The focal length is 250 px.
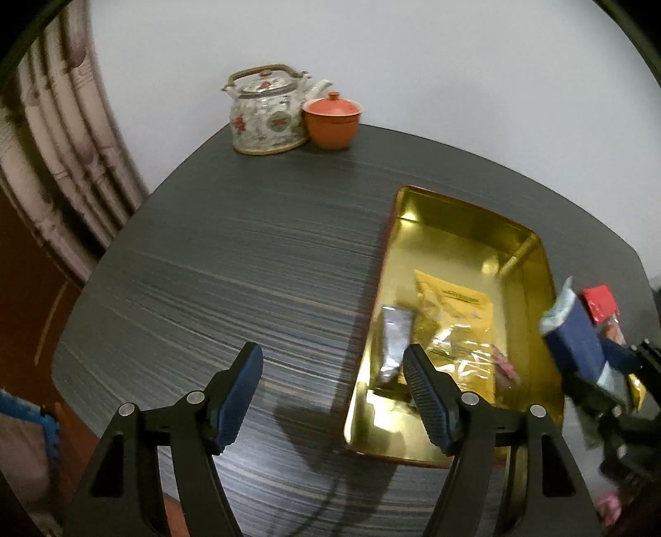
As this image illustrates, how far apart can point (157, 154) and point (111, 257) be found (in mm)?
551

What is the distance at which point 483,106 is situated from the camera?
1.024 ft

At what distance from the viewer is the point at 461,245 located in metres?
0.26

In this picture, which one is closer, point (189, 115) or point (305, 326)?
point (305, 326)

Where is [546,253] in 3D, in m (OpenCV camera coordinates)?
(0.309, -0.037, 0.268)

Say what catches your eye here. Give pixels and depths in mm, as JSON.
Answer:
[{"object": "patterned teapot", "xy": [267, 114], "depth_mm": 293}, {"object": "silver sachet", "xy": [395, 343], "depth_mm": 167}, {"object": "pink sweet", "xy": [506, 364], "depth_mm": 155}, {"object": "bare dark tabletop", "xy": [231, 264], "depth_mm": 236}, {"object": "lidded orange cup", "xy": [333, 120], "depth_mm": 297}, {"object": "yellow packet", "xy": [459, 318], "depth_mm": 155}]

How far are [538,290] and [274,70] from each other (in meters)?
0.51

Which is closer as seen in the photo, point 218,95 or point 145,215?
point 145,215

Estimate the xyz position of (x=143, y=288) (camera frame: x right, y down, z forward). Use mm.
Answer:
(-196, 9, 217)

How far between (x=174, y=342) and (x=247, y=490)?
0.14 metres

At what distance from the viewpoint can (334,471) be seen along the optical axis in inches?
5.65

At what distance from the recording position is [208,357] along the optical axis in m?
0.19

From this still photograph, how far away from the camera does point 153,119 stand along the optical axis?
46.8cm

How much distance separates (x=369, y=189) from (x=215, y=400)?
11.44 inches

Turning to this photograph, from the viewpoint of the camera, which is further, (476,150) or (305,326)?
(476,150)

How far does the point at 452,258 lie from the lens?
24.6cm

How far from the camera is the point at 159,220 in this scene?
0.883 ft

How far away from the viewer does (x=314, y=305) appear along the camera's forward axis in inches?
8.49
